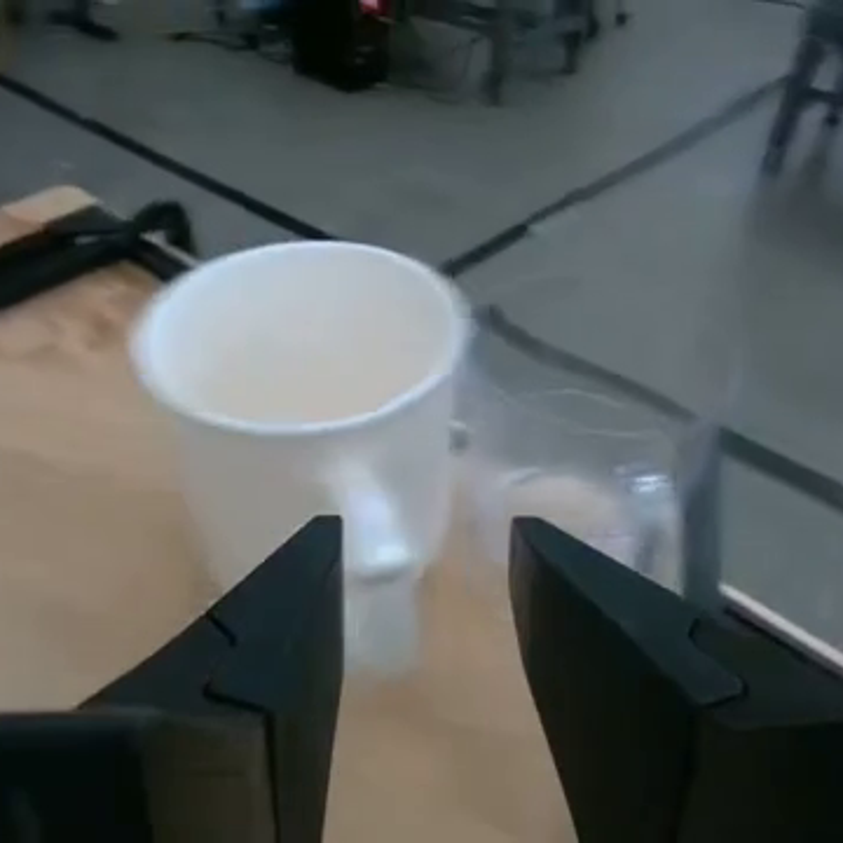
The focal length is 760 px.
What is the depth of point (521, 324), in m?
2.065
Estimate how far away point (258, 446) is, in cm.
17.1
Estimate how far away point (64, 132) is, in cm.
299.1
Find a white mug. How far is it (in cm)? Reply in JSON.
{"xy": [300, 338], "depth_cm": 22.1}
